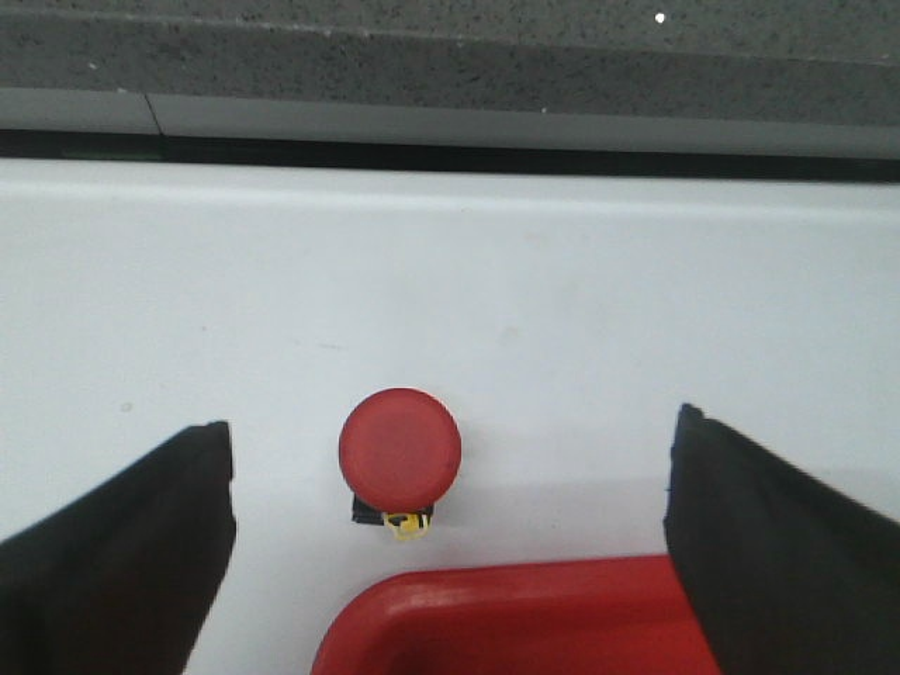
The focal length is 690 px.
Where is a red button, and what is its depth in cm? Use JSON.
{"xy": [401, 446], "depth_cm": 21.4}
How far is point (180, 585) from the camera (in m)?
0.086
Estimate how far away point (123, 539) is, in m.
0.074
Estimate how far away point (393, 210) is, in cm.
33.2
